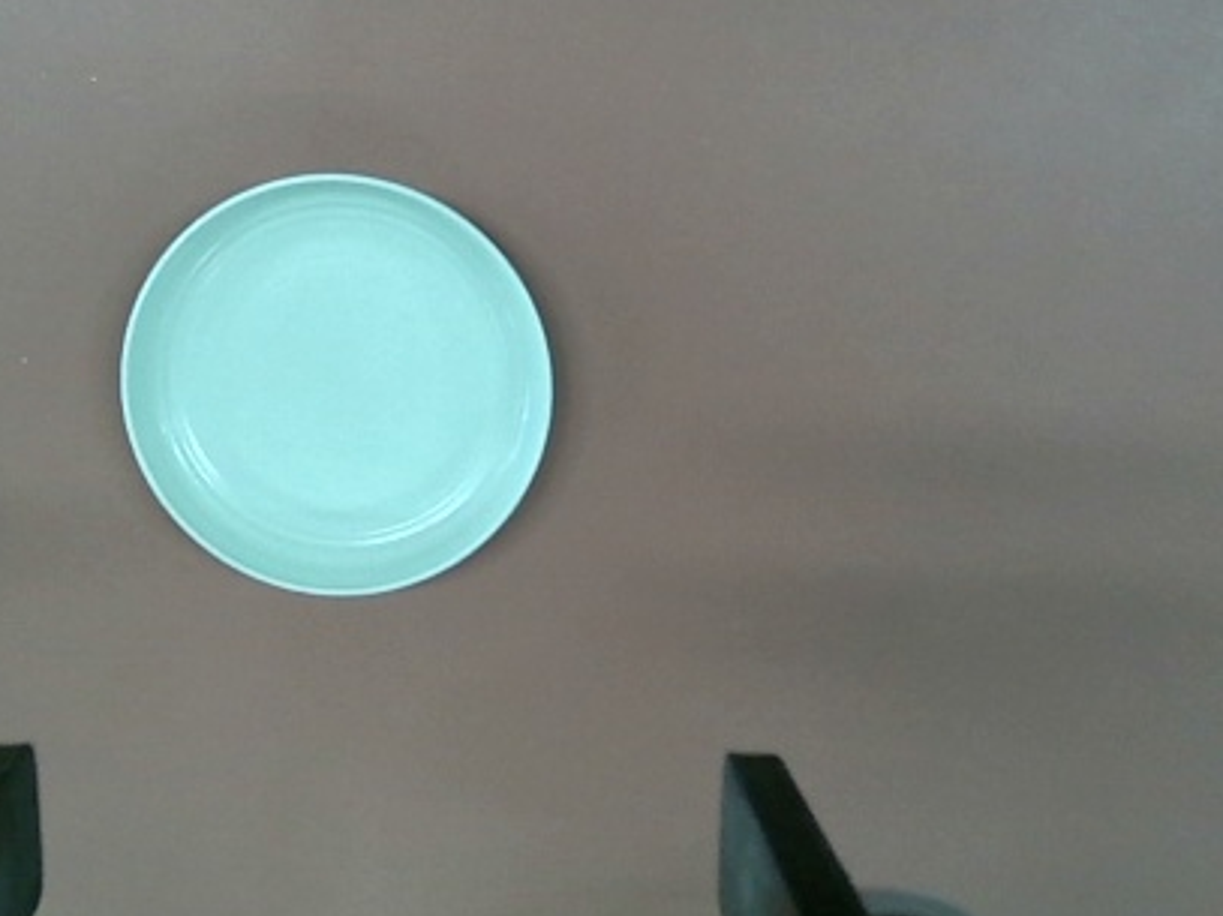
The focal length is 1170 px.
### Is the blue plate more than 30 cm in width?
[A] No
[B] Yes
A

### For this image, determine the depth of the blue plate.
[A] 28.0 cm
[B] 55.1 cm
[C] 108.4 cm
B

